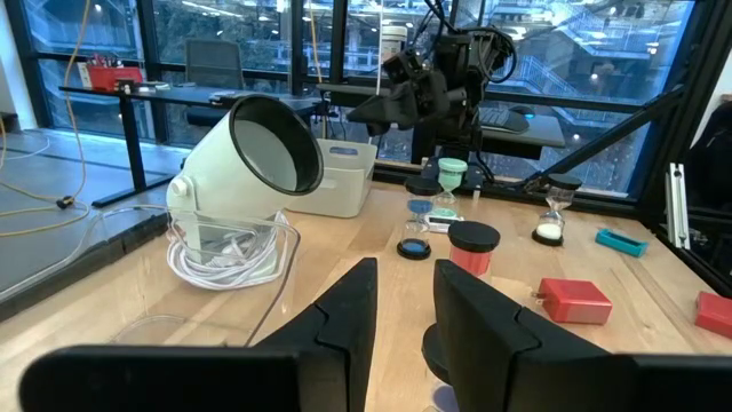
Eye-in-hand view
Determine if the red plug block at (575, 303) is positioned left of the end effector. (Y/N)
N

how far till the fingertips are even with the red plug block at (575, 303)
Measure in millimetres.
222 mm

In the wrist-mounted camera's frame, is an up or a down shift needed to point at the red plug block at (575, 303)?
down

